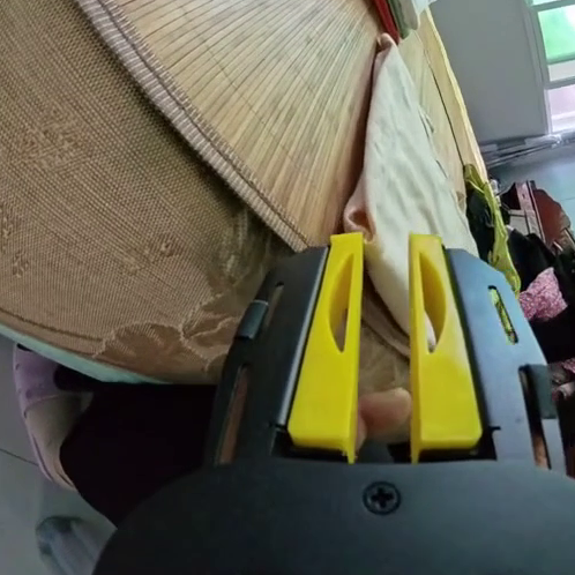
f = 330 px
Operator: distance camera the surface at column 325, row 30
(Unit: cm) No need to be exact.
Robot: approximately 22 centimetres
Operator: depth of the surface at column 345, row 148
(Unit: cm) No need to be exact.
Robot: approximately 23 centimetres
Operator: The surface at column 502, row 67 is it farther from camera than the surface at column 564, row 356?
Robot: yes
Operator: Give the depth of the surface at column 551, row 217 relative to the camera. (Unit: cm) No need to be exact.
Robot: approximately 185 centimetres
